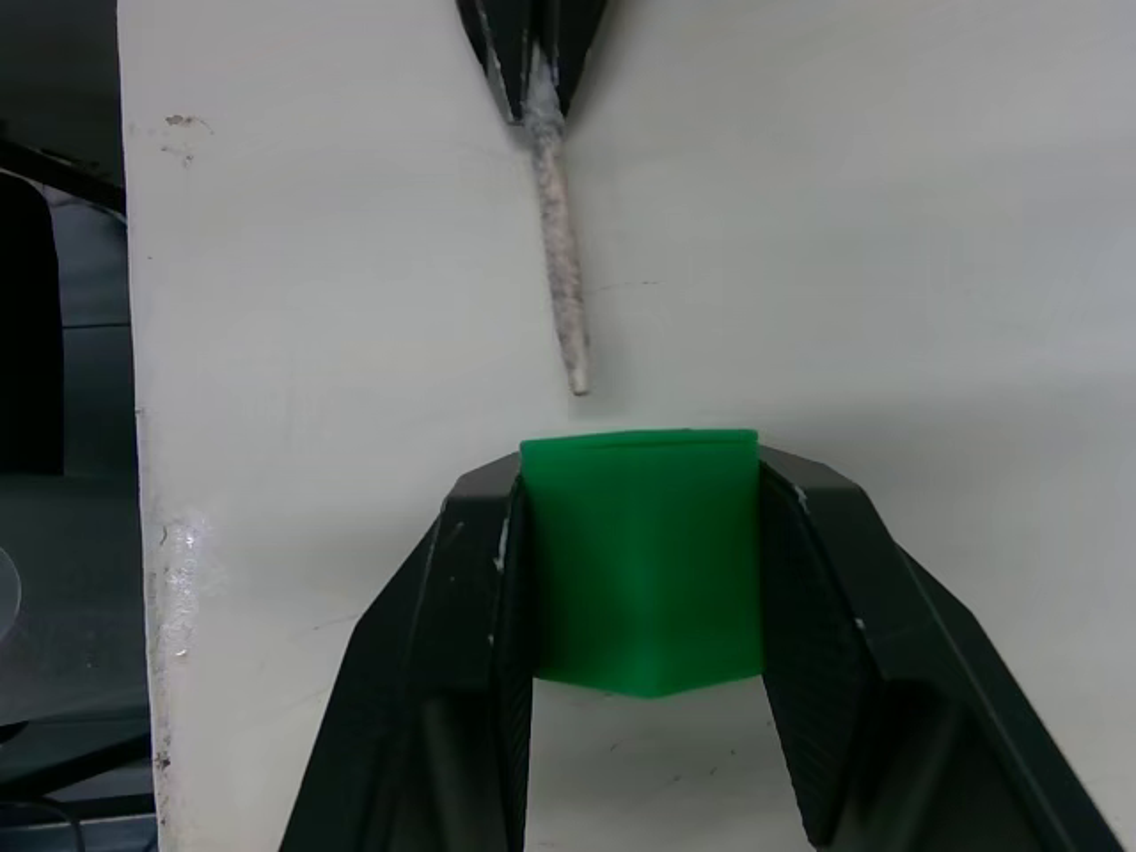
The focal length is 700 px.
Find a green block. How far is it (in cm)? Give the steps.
Pixel: (645, 515)
Opposite edges: (638, 431), (648, 696)
Size in the image = sqrt((648 - 638)^2 + (696 - 431)^2) = 265 px
True size: about 2.9 cm
Distance = focal length * true size / size in the image = 700 * 2.9 / 265 = 7.7 cm
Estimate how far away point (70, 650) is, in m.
0.24
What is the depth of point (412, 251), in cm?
10.8
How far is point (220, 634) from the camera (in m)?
0.10
